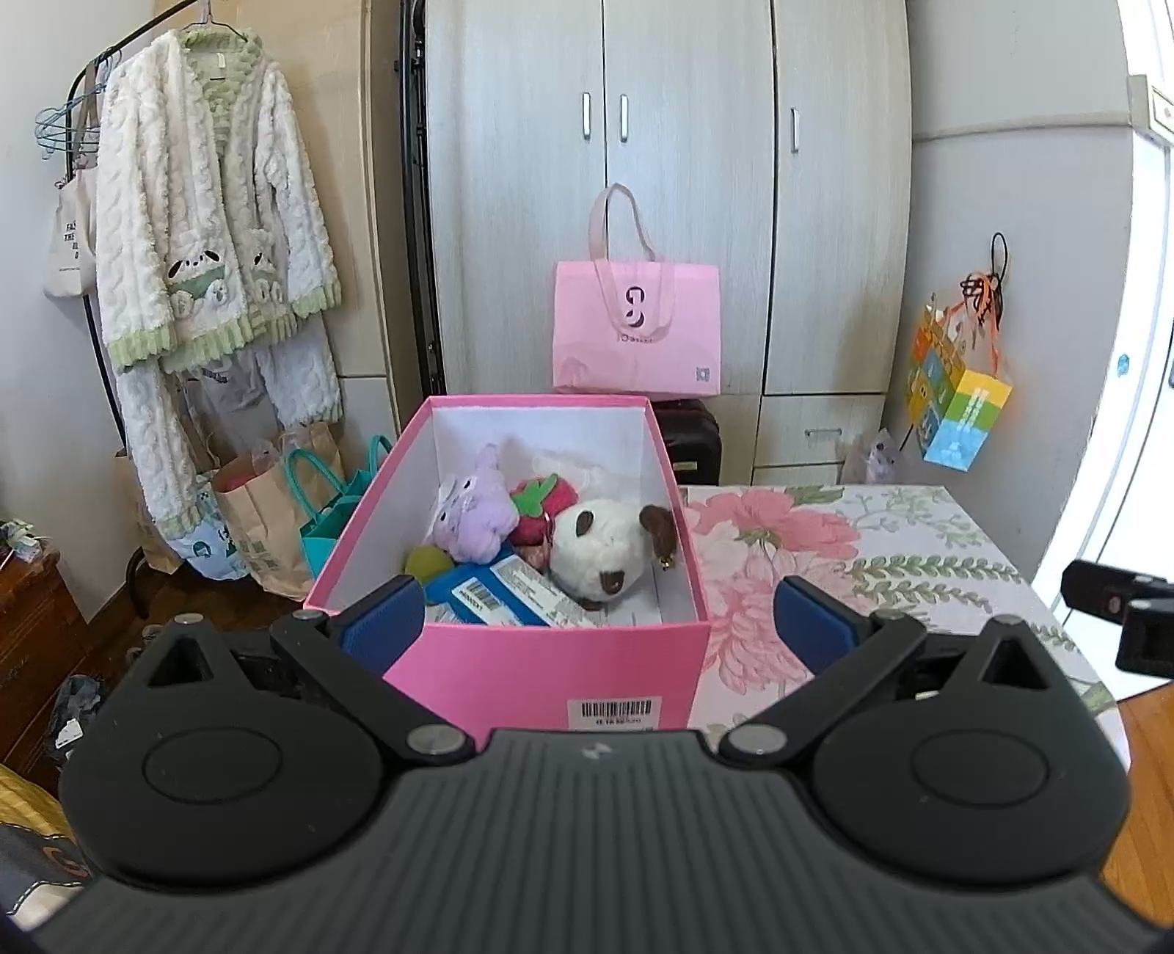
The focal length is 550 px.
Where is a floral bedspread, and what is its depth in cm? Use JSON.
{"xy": [902, 548], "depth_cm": 46.0}
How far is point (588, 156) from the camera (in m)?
0.95
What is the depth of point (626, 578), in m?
0.38
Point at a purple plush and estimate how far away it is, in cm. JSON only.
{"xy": [475, 521], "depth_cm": 37.4}
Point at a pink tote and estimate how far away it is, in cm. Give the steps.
Location: (633, 326)
Edges: (555, 291), (719, 291)
Size in pixels = 719 - 555 = 164 px
Actual size ~ 31.0 cm
Depth = focal length * actual size / size in pixels = 550 * 31.0 / 164 = 104.0 cm
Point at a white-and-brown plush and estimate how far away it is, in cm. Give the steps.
Location: (605, 544)
Edges: (614, 500), (614, 599)
Size in pixels = 599 - 500 = 99 px
Actual size ~ 7.1 cm
Depth = focal length * actual size / size in pixels = 550 * 7.1 / 99 = 39.4 cm
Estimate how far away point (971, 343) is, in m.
0.78
